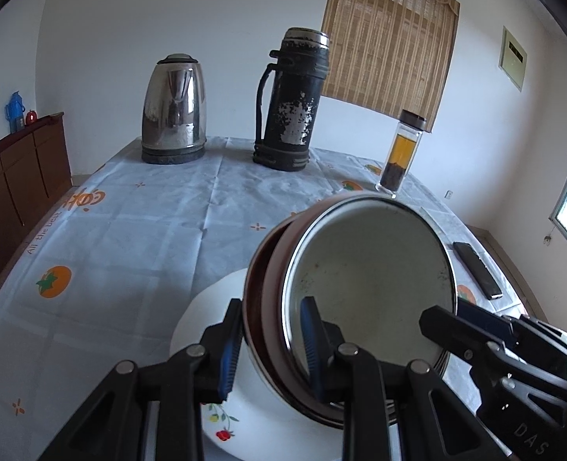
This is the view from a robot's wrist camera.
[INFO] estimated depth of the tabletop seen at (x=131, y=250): 0.26 meters
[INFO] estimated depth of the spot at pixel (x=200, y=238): 0.30 meters
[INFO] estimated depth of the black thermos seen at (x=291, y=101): 0.45 meters
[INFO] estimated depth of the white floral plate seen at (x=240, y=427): 0.12 meters
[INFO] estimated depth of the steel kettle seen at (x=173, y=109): 0.42 meters
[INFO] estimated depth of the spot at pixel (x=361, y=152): 1.89 meters
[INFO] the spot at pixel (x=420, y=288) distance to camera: 0.13 meters
